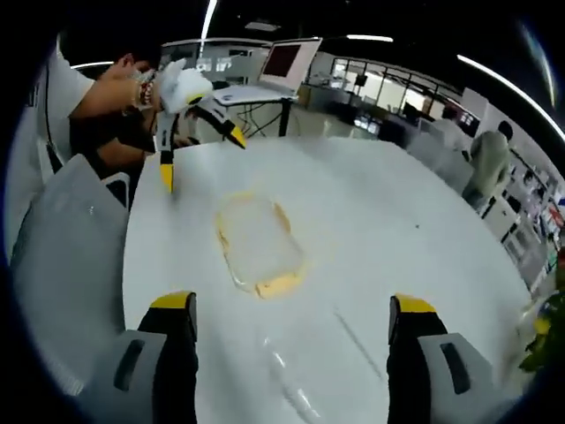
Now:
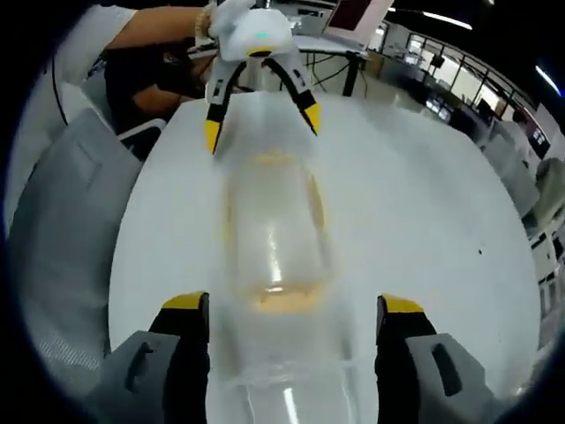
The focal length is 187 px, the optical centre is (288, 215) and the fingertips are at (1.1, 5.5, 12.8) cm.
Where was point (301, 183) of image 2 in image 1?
[269, 210]
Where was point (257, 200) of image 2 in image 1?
[239, 226]
